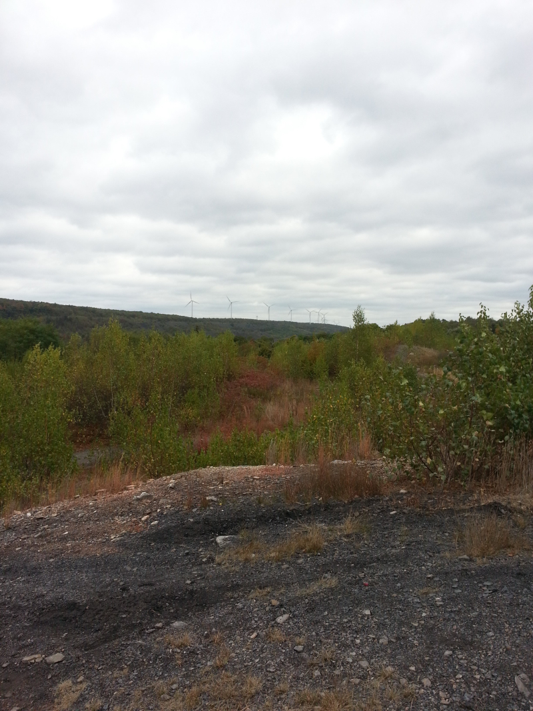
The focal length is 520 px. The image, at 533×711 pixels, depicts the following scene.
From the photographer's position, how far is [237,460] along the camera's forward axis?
9.30m

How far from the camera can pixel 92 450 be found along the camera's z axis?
1511cm

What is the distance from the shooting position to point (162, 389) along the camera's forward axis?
19625 mm

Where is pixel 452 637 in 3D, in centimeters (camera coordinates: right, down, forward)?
(106, 161, 300)

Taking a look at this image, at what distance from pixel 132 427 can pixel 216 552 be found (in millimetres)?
8282

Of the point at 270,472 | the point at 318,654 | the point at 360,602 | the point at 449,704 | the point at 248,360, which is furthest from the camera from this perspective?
the point at 248,360

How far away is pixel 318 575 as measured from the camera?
156 inches

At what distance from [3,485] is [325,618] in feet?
24.3

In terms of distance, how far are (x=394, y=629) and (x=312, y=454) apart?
5.03 m

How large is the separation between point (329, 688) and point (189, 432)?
1450 centimetres

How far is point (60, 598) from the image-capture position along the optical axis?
3947 millimetres

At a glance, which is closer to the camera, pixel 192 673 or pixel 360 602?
pixel 192 673

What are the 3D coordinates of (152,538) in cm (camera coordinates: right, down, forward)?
(-111, 178, 510)

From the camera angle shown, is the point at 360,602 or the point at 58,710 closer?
the point at 58,710

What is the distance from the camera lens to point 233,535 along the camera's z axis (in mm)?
5016

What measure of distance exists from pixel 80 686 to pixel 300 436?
21.4ft

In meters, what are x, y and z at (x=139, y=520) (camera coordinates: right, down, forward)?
(-1.37, 1.78, 5.65)

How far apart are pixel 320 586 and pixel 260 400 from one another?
20149 millimetres

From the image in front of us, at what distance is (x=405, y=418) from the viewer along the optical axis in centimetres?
605

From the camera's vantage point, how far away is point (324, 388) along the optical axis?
1311cm

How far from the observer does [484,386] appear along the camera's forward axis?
580 cm

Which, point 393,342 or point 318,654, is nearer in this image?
point 318,654

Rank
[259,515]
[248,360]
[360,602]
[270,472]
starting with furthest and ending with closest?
[248,360], [270,472], [259,515], [360,602]
